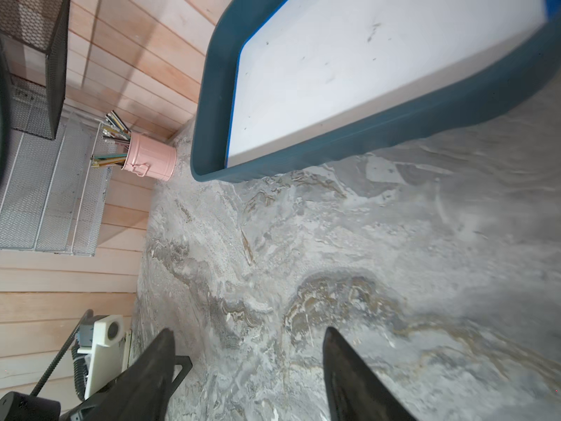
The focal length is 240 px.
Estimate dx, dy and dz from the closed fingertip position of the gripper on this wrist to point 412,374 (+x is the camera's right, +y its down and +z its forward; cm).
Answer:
(10.1, 5.5, 8.1)

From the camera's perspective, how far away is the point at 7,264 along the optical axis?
47.4 cm

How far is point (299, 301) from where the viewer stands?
25.0 cm

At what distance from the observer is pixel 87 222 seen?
0.53 meters

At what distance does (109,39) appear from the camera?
1.265ft

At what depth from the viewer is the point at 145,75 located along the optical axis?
0.46 meters

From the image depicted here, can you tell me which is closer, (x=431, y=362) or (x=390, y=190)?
(x=431, y=362)

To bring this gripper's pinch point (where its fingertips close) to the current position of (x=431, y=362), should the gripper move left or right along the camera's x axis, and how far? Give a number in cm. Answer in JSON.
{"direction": "right", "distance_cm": 11.0}

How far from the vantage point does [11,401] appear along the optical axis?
0.22 metres

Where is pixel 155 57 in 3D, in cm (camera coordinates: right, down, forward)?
(-24.2, -27.6, 42.4)

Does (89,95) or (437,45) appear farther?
(89,95)

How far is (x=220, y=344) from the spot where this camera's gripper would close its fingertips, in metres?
0.28

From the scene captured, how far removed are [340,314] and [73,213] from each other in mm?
631

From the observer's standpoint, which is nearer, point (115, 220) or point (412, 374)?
point (412, 374)

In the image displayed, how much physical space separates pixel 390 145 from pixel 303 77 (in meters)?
0.12

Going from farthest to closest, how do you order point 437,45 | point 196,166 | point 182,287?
point 182,287 > point 196,166 > point 437,45

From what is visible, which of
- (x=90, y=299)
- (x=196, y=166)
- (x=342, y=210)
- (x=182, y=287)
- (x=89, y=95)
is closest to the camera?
(x=342, y=210)

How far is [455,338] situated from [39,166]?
0.74 meters

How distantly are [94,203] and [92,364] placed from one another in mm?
422

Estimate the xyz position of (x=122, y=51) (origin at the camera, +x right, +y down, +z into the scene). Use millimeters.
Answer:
(-300, -283, 408)

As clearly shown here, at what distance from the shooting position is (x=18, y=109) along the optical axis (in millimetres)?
407

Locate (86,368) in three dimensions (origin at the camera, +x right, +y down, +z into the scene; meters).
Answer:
(-0.245, 0.186, 0.269)

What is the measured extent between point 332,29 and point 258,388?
0.36 m

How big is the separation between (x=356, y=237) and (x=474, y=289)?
0.266ft

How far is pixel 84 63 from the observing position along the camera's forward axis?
428 mm

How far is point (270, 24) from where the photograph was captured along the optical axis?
319mm

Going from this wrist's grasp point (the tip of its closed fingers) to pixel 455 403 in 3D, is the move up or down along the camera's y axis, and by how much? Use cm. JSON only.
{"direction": "down", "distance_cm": 5.9}
